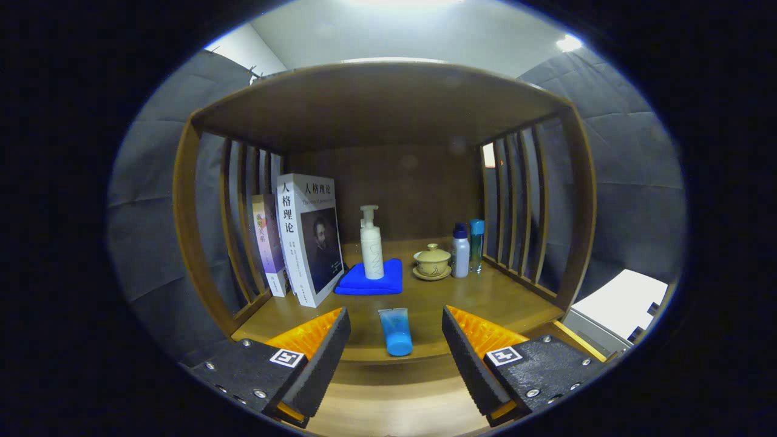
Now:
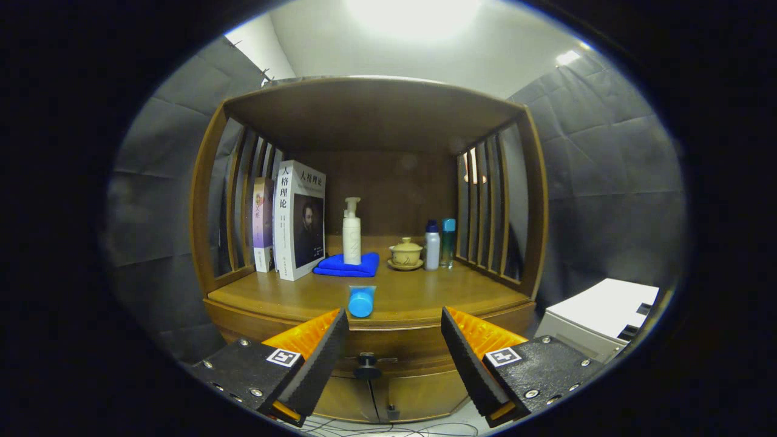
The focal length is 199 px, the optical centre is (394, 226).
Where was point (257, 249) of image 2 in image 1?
[270, 274]
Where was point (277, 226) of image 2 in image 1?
[288, 252]
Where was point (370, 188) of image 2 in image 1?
[386, 189]
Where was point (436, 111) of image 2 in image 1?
[462, 101]
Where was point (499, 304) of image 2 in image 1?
[537, 322]
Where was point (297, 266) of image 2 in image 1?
[317, 291]
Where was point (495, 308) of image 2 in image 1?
[533, 327]
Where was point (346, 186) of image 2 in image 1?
[360, 188]
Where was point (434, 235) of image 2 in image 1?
[463, 242]
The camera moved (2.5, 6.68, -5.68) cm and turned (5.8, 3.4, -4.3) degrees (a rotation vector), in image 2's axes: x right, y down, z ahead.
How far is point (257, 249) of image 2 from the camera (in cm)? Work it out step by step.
Same point in image 1: (270, 274)
Lens distortion: too large to triangulate
Depth ≈ 37.3 cm
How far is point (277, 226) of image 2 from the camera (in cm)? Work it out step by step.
Same point in image 1: (288, 252)
Lens distortion: too large to triangulate
Depth ≈ 34.8 cm
